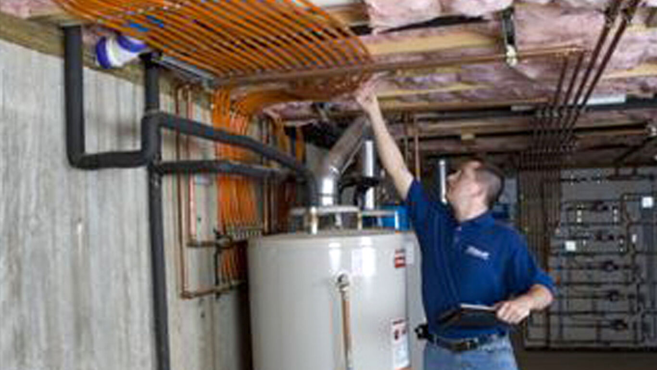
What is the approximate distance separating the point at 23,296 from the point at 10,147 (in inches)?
14.3

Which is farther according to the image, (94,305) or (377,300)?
(377,300)

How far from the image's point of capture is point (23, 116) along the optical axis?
5.77 feet

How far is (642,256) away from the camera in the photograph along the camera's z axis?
24.1 feet

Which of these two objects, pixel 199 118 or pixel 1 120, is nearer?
pixel 1 120

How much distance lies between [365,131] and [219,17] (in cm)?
160

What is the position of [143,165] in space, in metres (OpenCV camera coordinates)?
(-0.53, -0.06, 2.04)

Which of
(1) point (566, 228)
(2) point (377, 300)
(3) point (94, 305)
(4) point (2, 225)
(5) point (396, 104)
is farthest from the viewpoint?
(1) point (566, 228)

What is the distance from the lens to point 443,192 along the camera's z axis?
4.92m

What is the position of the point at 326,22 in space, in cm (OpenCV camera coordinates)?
(-1, -46, 202)

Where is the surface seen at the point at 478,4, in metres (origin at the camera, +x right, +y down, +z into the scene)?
(0.41, -0.49, 1.92)

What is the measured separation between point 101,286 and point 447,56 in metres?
1.40

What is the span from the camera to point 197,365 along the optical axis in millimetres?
2658

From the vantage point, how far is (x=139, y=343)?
88.4 inches

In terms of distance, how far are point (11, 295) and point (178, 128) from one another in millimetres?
728

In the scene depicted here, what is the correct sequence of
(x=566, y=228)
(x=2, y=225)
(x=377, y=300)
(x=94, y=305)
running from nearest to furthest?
(x=2, y=225) → (x=94, y=305) → (x=377, y=300) → (x=566, y=228)

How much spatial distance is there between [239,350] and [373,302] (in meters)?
0.76

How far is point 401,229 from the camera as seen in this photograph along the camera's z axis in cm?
363

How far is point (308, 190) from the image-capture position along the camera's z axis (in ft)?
10.1

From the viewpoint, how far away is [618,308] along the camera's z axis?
7340 mm

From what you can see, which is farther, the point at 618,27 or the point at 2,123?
the point at 618,27

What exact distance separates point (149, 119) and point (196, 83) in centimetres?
54

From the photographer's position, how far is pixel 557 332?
7457 mm
